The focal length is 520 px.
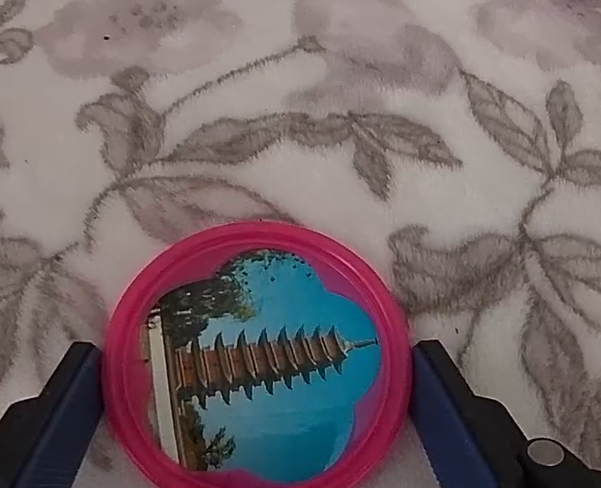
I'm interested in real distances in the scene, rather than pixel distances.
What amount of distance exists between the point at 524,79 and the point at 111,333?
0.15 m

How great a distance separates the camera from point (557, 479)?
0.07 m

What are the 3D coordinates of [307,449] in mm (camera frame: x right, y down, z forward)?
(2, 44, 106)

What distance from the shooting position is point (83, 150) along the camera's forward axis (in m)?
0.14

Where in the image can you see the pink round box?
(255, 370)

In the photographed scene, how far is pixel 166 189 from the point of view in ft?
0.45

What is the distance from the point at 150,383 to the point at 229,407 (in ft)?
0.06

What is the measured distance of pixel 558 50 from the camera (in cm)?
16.3

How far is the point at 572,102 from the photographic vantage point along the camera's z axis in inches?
5.96

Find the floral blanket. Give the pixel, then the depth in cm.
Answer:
[325, 89], 15.1 cm

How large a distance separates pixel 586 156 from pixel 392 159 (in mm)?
64

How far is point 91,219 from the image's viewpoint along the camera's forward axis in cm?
13.2

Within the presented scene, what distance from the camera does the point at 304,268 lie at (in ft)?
0.40

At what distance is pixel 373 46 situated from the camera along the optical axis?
16.0cm

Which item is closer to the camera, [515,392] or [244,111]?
[515,392]

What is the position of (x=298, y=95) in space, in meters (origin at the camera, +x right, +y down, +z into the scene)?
(0.000, -0.044, 0.150)

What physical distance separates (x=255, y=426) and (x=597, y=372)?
8.6 cm

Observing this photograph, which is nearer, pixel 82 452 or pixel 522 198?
pixel 82 452

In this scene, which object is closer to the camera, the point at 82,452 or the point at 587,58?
the point at 82,452
